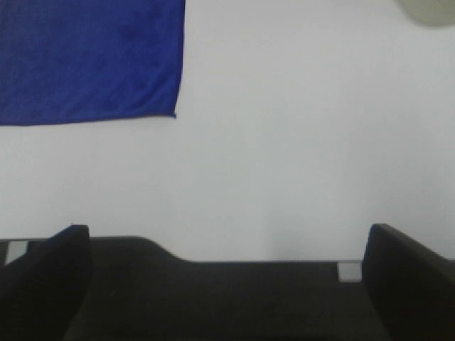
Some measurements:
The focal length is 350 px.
the blue cloth located at (81, 60) forward separation from the fingertips along the approach axis: 0.316 m.
the blue cloth located at (81, 60) left/right of gripper: Left.
Gripper-view vertical move to the blue cloth located at (81, 60): Up.
